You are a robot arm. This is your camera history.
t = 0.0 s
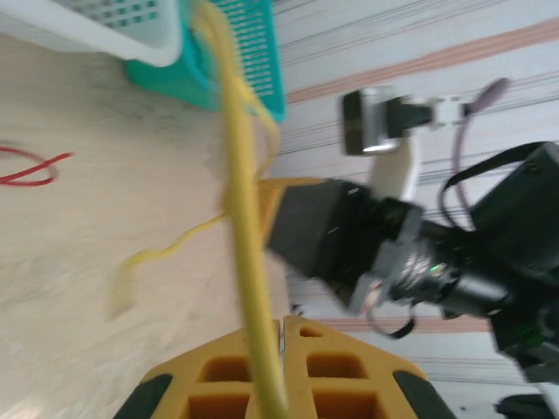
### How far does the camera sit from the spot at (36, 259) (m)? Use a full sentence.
Along the camera's viewing axis, the spot at (36, 259) is 0.266 metres out.

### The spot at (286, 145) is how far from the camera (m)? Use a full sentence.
The range from the camera to the spot at (286, 145) is 0.781 metres.

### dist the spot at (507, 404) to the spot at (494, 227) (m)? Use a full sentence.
As the crow flies, the spot at (507, 404) to the spot at (494, 227) is 0.338 metres.

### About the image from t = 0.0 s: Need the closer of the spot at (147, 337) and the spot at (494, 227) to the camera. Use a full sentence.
Between the spot at (494, 227) and the spot at (147, 337), the nearer to the camera turns out to be the spot at (494, 227).

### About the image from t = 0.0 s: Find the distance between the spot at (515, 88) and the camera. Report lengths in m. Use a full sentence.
The spot at (515, 88) has a depth from the camera of 0.614 metres.

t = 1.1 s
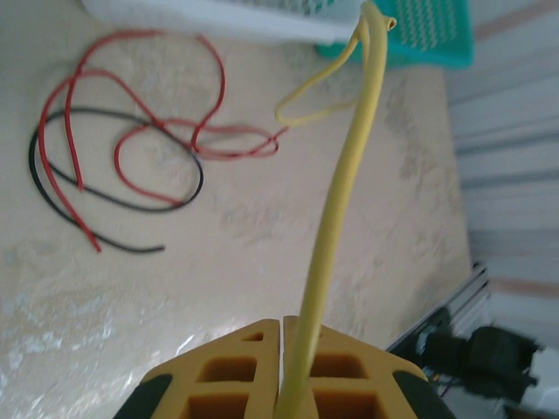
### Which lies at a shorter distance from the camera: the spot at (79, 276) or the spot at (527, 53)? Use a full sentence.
The nearer to the camera, of the spot at (79, 276) and the spot at (527, 53), is the spot at (79, 276).

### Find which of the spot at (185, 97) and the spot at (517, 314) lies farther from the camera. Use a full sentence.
Of the spot at (185, 97) and the spot at (517, 314), the more remote from the camera is the spot at (517, 314).

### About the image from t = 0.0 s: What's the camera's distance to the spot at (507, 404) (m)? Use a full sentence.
Relative to the camera, the spot at (507, 404) sits at a depth of 0.403 metres.

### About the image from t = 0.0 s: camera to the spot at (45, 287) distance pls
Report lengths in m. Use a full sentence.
Measured from the camera, the spot at (45, 287) is 0.271 metres away.

